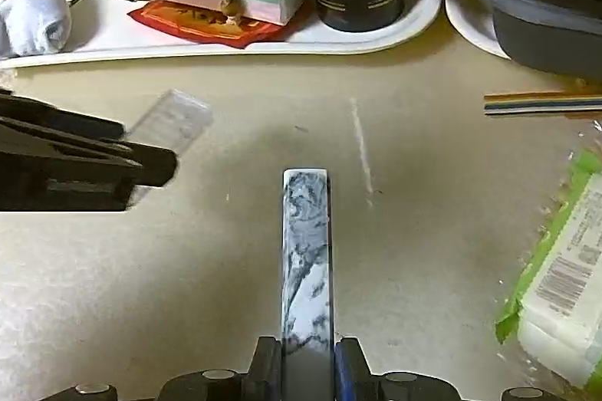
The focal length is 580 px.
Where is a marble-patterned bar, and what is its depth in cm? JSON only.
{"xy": [307, 265], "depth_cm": 16.6}
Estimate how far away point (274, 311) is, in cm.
28.4
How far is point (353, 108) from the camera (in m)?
0.35
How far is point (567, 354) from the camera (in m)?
0.21
